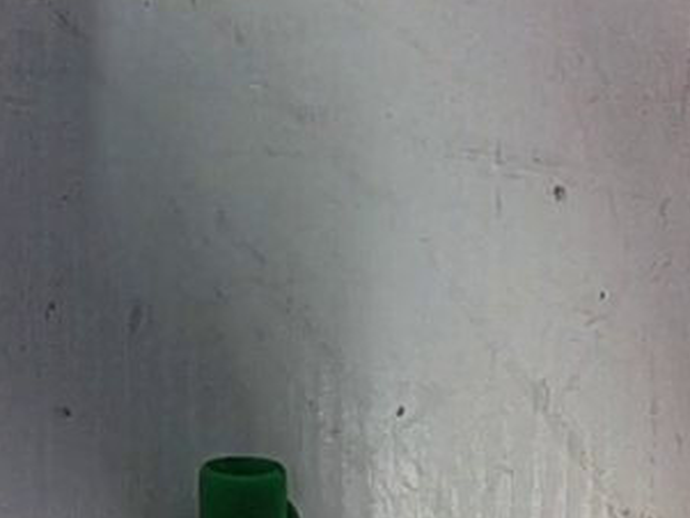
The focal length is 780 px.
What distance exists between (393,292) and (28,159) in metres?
0.06

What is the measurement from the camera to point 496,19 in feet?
0.39

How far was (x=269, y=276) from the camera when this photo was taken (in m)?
0.11

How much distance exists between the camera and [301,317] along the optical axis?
4.27 inches

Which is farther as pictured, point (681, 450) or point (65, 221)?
point (681, 450)

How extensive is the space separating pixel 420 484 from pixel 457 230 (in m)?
0.04

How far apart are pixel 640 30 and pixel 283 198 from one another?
0.07m

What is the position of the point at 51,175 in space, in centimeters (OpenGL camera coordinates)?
(-4.0, 1.1, -10.1)

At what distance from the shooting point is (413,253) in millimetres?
113

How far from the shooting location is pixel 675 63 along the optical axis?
0.414ft

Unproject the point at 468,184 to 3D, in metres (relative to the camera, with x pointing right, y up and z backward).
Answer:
(0.019, 0.011, -0.115)

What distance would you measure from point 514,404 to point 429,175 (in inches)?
1.45

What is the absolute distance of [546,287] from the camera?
0.387 feet

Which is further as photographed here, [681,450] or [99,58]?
[681,450]

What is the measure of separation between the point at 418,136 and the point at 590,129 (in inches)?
1.18

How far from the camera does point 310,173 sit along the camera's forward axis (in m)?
0.11

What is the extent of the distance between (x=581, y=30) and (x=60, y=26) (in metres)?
0.08

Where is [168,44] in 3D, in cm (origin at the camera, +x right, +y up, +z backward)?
(-2.5, 3.0, -10.5)

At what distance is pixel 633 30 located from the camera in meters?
0.12

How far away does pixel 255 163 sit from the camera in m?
0.11

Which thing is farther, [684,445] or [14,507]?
[684,445]
